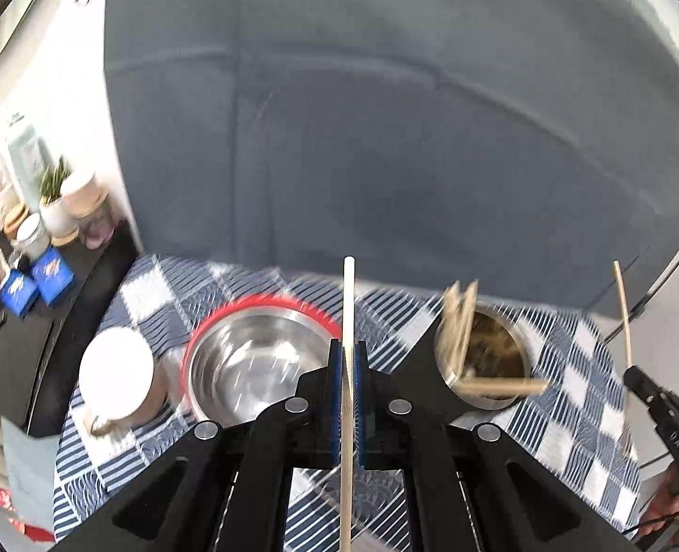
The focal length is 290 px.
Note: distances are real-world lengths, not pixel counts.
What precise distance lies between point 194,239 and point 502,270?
47.6 centimetres

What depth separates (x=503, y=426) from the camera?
1.049ft

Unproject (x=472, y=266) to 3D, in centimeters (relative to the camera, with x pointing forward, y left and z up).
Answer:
(40.7, -20.2, 1.5)

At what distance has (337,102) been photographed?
0.244m

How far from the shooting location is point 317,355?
0.314 m

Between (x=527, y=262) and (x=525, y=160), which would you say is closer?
(x=525, y=160)

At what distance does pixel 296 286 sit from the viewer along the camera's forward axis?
0.417 meters

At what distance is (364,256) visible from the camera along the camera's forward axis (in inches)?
15.76

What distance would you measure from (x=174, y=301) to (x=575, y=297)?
74.0cm

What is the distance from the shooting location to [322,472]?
25.8 cm

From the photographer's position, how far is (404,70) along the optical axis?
0.214m

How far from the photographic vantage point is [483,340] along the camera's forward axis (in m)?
0.252

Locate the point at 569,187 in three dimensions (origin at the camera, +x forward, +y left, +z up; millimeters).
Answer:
(284, -308, 120)

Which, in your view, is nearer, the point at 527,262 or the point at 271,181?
the point at 271,181

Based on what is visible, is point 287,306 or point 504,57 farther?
point 287,306

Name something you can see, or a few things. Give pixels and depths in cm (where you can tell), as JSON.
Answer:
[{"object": "wooden chopstick", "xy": [347, 300]}, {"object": "beige mug", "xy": [115, 380], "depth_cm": 21.2}, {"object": "dark side counter", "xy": [21, 328]}, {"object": "dark cylindrical holder", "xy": [484, 361], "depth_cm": 25.2}, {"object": "red colander", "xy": [251, 361], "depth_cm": 30.9}]

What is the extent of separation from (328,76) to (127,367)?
0.345 metres

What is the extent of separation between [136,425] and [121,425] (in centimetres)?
2.3
